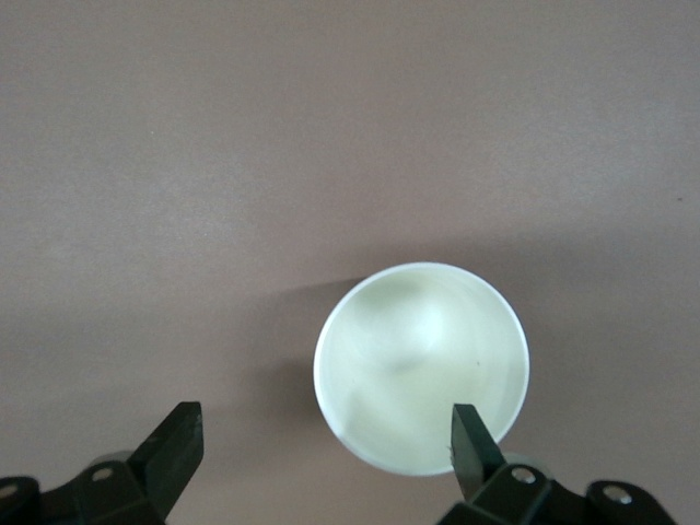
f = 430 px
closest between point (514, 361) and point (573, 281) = Point (514, 361).
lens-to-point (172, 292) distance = 23 centimeters.
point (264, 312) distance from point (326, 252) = 5 centimeters.
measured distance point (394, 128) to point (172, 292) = 15 centimeters.
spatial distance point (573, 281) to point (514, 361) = 10 centimeters.
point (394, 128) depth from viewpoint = 23 centimeters.
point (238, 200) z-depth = 23 centimeters.
